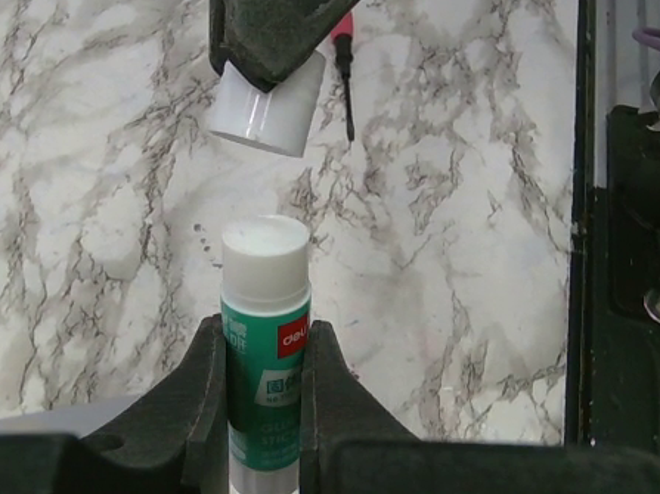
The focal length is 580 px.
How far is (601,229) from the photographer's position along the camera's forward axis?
1.490 feet

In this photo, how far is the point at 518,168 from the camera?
18.90 inches

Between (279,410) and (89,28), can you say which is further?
(89,28)

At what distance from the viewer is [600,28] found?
0.58 m

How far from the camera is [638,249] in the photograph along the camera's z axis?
44.0cm

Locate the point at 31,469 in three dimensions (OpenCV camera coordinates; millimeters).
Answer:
(-19, 14, 35)

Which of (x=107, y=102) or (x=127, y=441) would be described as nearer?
(x=127, y=441)

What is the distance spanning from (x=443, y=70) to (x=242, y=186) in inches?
8.66

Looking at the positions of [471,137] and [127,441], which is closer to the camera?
[127,441]

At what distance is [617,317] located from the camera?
0.42m

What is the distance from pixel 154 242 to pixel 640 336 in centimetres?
35.2

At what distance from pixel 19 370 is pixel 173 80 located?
10.71 inches

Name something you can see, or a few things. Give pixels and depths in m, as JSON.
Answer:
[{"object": "green glue stick", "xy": [263, 388], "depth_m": 0.127}]

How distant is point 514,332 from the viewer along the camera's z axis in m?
0.41

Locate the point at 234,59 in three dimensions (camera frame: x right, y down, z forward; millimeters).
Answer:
(-18, -35, 107)

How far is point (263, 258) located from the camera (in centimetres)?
11.0

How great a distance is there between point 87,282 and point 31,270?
4.2 cm

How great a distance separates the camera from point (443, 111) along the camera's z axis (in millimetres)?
505
